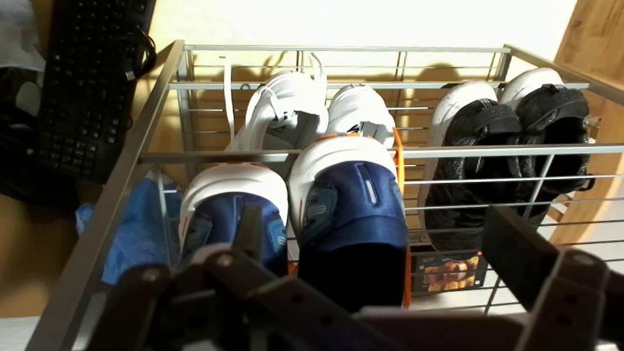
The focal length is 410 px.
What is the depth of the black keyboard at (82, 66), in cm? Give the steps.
True size ≈ 13.1 cm
Edge pixels: (47, 59), (126, 76)
Apparent size = √((126 - 47)² + (76 - 59)²) = 81 px
Distance = focal length · true size / apparent size = 410 · 13.1 / 81 = 66.3 cm
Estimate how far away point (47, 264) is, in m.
0.890
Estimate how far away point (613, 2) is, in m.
1.637
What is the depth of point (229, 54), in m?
0.735
